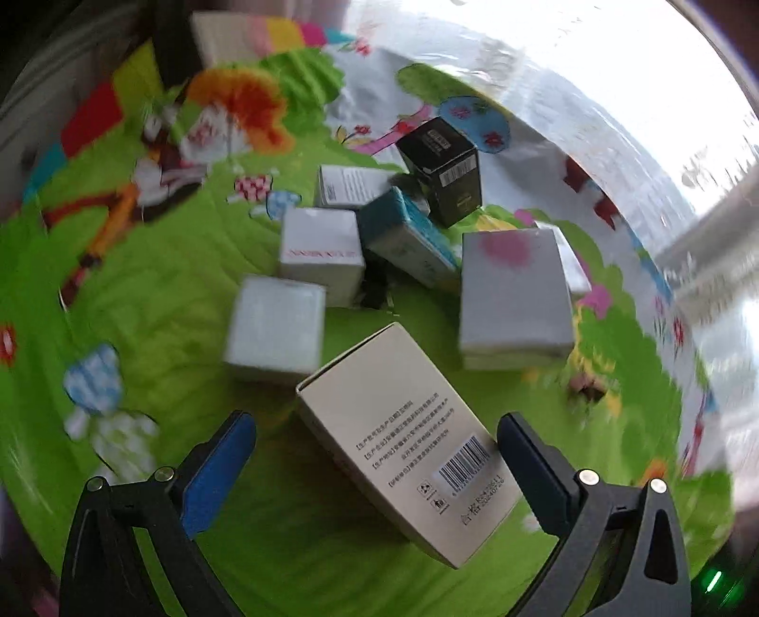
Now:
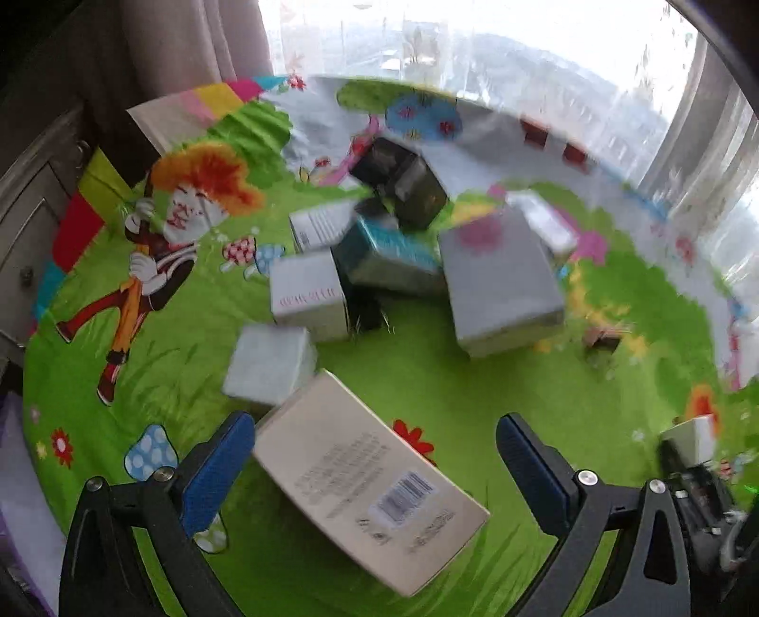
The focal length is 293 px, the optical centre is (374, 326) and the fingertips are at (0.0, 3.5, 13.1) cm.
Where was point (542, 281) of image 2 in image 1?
[558, 313]
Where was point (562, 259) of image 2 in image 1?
[573, 300]
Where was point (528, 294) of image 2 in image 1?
[541, 321]
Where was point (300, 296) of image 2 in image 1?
[315, 250]
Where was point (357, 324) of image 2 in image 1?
[359, 299]
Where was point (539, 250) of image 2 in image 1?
[564, 283]
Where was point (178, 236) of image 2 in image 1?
[193, 153]
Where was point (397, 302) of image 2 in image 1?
[404, 288]
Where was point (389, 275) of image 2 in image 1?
[409, 256]
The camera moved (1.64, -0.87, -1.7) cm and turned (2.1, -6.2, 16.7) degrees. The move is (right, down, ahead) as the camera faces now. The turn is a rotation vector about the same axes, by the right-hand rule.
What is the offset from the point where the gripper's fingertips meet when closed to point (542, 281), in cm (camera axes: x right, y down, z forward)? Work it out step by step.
Match in image 1: (558, 313)
Lens distortion: too large to triangulate
Depth ≈ 14.7 cm
Right of the camera ≈ 9.7 cm
Down from the camera ≈ -2.6 cm
From the fingertips = (right, down, depth) − fingertips = (9.7, -2.6, 14.7) − (0.0, 3.5, 13.1) = (9.7, -6.1, 1.6) cm
Would the fingertips close on that exact spot? no
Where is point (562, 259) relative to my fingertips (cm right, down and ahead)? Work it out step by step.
Match in image 1: (573, 300)
Lens distortion: noticeable, but triangulation still works here
With the camera's turn undone = (573, 300) rotated by (-2.1, 6.2, -16.7) degrees = (605, 244)
Disparity in x = 605 − 562 = 43 px
Pixels from centre = 605 − 374 = 231 px
Depth = (focal length × move right − pixels from centre × move ahead) / disparity = (293 × 1.64 − 231 × (-1.7)) / 43 = (480.52 − (-392.7)) / 43 = 873.22 / 43 = 20.3 cm
Right of the camera ≈ 15.7 cm
Down from the camera ≈ -5.5 cm
From the fingertips = (right, down, depth) − fingertips = (15.7, -5.5, 20.3) − (0.0, 3.5, 13.1) = (15.7, -9.0, 7.2) cm
Would the fingertips close on that exact spot? no
